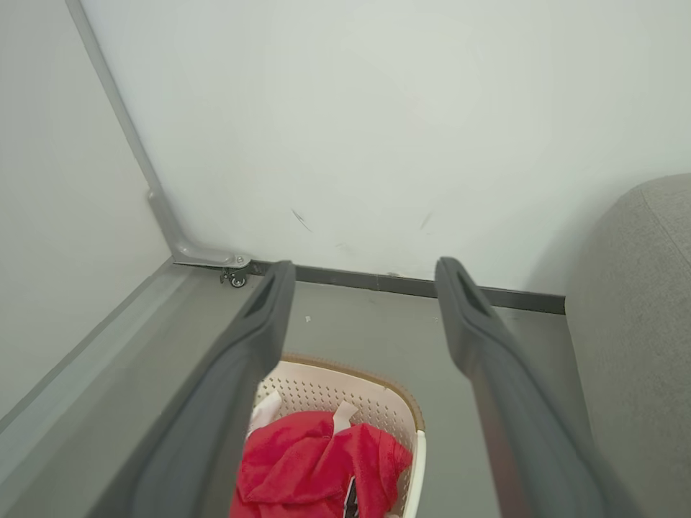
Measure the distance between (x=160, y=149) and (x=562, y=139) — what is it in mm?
738

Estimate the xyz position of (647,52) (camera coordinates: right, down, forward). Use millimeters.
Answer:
(352, -240, 395)

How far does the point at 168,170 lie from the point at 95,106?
173 mm

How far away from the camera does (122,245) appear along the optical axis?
0.734 metres

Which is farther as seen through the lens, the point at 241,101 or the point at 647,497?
the point at 241,101

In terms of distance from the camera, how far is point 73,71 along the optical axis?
0.605 meters

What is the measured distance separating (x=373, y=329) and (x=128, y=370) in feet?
1.633

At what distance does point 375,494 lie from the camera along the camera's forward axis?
1.351ft

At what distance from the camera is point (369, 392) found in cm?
46.8

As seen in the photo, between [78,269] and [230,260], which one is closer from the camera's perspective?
[78,269]

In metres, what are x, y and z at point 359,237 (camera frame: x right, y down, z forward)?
(0.031, -0.045, 0.722)

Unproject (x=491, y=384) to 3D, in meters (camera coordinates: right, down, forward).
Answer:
(0.029, 0.025, 0.071)

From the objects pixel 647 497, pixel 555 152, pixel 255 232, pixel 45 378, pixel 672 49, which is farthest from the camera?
pixel 255 232

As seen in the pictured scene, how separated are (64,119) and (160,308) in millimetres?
433

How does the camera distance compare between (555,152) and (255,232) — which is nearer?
(555,152)

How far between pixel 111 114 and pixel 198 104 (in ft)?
0.619

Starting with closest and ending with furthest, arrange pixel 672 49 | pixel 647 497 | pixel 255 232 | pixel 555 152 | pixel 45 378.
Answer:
pixel 647 497 → pixel 672 49 → pixel 555 152 → pixel 45 378 → pixel 255 232

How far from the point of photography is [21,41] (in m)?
0.523

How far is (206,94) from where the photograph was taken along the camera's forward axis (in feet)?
2.068

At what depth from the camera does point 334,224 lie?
0.720 m

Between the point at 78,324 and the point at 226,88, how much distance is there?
515 millimetres

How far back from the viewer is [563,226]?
0.565 meters

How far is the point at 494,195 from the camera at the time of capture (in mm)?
571
